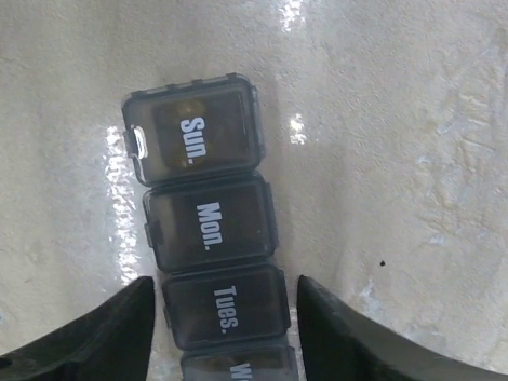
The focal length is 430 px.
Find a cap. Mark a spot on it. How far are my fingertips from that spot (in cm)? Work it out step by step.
Where the fingertips would meet: at (225, 285), depth ~ 14.9 cm
Cap: at (195, 130), depth ~ 12.2 cm
Ahead = object depth - fingertip depth = 12.2 - 14.9 = -2.7 cm
Right of the fingertips ~ -0.8 cm
Down from the fingertips ~ -4.8 cm
Total distance = sqrt(ahead**2 + right**2 + down**2) = sqrt((-2.7)**2 + (-0.8)**2 + (-4.8)**2) = 5.6 cm
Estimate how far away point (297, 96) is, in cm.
14.2
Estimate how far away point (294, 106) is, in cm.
14.2
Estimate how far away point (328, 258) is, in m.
0.16
